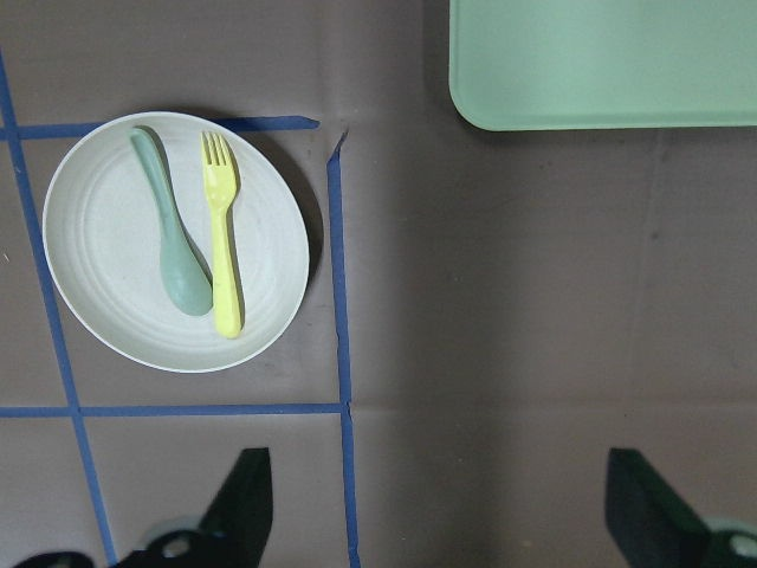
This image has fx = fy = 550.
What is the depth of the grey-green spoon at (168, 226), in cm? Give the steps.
Real size ≈ 15.0 cm
Edge pixels: (135, 127), (198, 316)
Size in pixels = √((198 - 135)² + (316 - 127)²) = 199 px
Depth = focal length · real size / size in pixels = 550 · 15.0 / 199 = 41.5 cm
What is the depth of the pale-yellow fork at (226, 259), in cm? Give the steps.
Real size ≈ 15.6 cm
Edge pixels: (217, 133), (233, 337)
Size in pixels = √((233 - 217)² + (337 - 133)²) = 205 px
Depth = focal length · real size / size in pixels = 550 · 15.6 / 205 = 41.9 cm
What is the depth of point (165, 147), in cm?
40.3
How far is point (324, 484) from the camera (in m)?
0.493
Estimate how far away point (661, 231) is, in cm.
41.6
